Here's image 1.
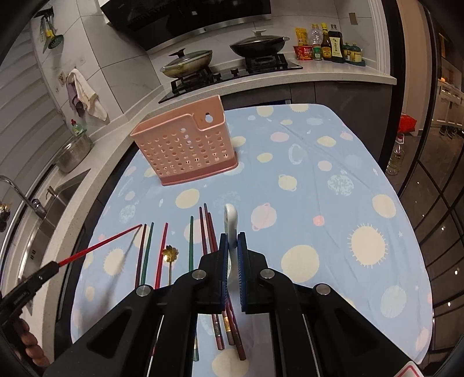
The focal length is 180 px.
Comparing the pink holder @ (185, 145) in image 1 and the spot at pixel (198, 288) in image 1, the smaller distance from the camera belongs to the spot at pixel (198, 288) in image 1.
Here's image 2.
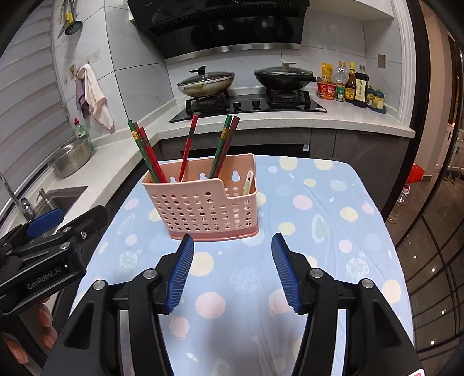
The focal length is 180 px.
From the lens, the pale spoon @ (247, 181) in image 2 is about 319 millimeters away.
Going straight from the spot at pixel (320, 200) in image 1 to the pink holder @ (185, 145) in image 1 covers 257 millimeters.
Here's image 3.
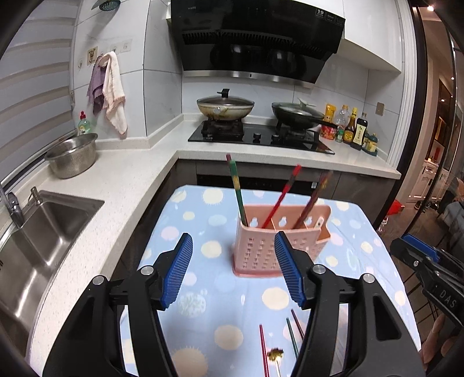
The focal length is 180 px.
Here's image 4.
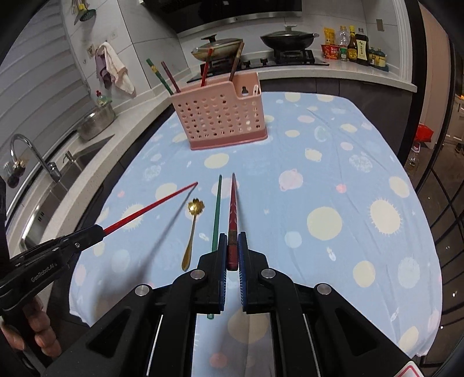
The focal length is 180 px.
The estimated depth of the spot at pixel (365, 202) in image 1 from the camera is 238 millimeters.
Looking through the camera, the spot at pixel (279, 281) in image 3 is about 325 millimeters away.
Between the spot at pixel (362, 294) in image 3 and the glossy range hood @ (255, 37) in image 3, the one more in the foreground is the spot at pixel (362, 294) in image 3.
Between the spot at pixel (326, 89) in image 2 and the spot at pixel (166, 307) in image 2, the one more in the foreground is the spot at pixel (166, 307) in image 2.
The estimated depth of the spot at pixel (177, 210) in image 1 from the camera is 333 millimeters.
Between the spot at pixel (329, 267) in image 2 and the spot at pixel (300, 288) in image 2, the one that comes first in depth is the spot at pixel (300, 288) in image 2.
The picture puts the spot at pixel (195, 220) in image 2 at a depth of 311 millimeters.
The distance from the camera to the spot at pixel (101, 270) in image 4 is 243 millimeters.
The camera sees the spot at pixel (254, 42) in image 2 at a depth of 838 millimeters.
